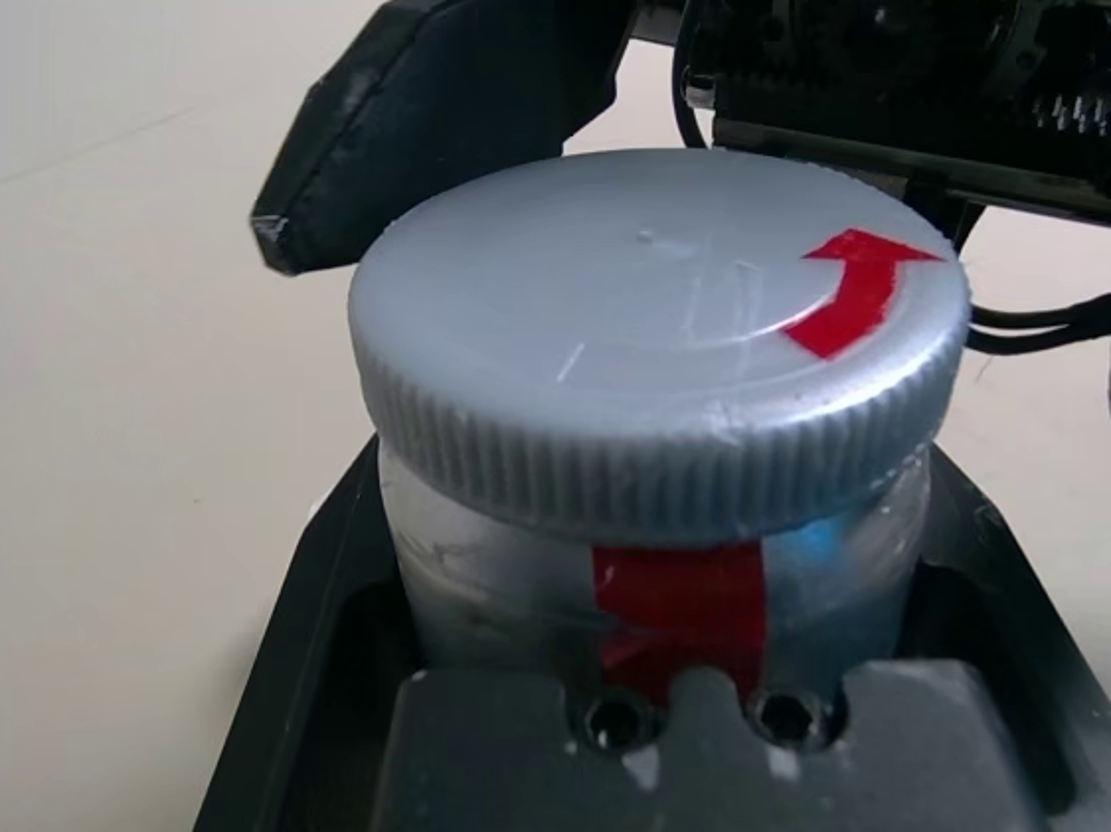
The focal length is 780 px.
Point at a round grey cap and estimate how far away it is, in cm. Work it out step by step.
Pixel: (633, 346)
Edge pixels: (354, 347), (961, 347)
Apparent span = 961 - 354 = 607 px
True span ~ 5.4 cm
Depth = focal length * true span / apparent span = 780 * 5.4 / 607 = 6.9 cm
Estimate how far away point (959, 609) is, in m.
0.080
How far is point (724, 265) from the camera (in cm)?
7.6
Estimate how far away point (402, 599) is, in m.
0.083
